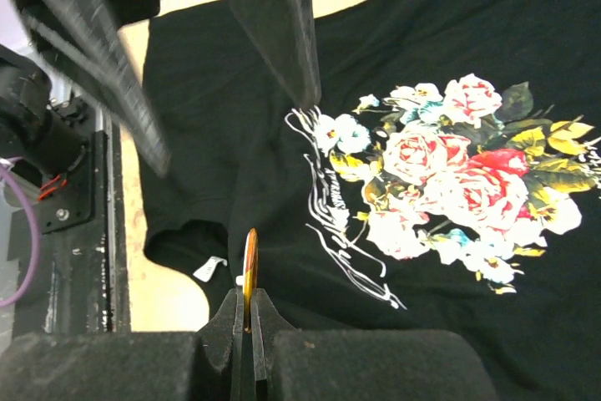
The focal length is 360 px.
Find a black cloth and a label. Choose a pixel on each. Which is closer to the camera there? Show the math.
Black cloth: pixel (489, 276), depth ≈ 28.3 cm
Label: pixel (204, 273), depth ≈ 34.3 cm
Depths: 28.3 < 34.3
Answer: black cloth
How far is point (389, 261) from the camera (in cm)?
30.7
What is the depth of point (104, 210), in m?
0.420
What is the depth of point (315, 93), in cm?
16.3
